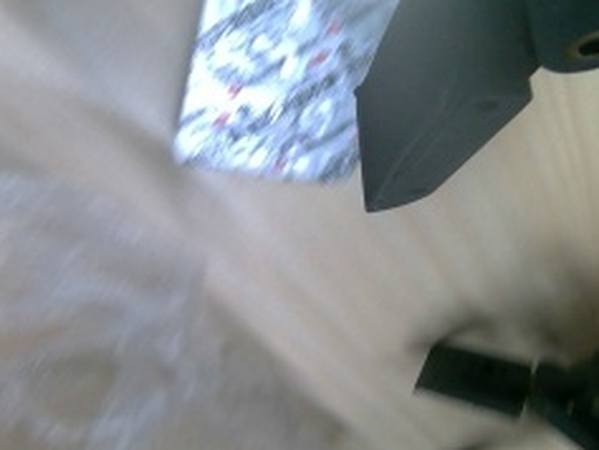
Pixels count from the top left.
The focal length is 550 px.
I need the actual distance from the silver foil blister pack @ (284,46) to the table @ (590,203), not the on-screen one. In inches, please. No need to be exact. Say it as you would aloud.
Six inches.
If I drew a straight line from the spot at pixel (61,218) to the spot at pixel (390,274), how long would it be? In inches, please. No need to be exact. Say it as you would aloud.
Five inches.
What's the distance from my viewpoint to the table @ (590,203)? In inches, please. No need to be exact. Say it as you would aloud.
Nine inches.
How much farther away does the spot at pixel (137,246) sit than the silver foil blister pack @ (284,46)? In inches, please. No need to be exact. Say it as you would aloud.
One inch.
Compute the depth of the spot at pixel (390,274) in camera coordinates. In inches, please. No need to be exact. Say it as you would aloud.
Nine inches.
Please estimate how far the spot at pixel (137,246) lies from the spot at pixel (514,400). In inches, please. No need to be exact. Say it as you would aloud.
Six inches.
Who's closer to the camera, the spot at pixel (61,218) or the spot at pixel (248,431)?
The spot at pixel (61,218).
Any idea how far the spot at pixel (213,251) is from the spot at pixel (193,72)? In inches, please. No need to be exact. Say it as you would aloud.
Three inches.
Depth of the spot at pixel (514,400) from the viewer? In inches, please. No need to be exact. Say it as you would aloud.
Nine inches.
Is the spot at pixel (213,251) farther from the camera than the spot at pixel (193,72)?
Yes.
